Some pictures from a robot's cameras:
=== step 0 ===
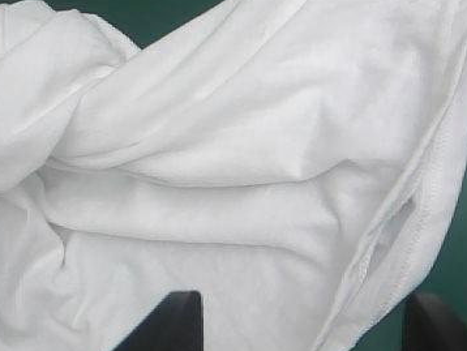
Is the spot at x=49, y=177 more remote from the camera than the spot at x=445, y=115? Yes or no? Yes
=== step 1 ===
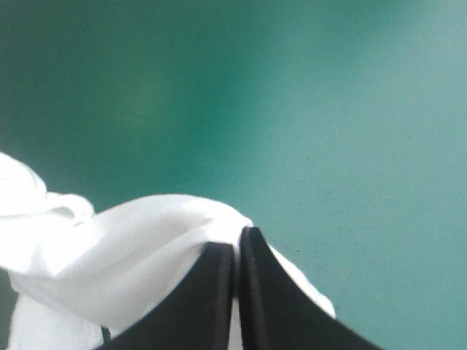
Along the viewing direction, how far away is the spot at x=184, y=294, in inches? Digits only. 3.1
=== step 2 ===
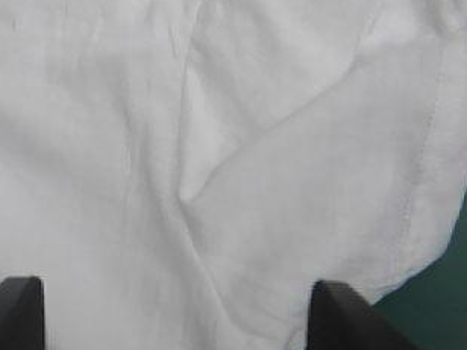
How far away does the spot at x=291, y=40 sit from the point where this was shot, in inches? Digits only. 10.7
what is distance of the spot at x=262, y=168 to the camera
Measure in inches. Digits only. 10.6
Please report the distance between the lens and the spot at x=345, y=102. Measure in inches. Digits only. 10.6
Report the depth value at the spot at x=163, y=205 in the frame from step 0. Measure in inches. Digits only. 12.4
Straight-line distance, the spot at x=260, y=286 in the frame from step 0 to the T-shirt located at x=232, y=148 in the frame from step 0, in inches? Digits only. 2.7
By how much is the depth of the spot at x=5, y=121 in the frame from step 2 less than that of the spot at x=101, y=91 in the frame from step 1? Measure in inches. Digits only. 9.8
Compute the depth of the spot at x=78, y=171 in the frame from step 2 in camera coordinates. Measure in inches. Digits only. 10.8
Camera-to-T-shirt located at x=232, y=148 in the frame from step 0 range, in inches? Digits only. 11.5
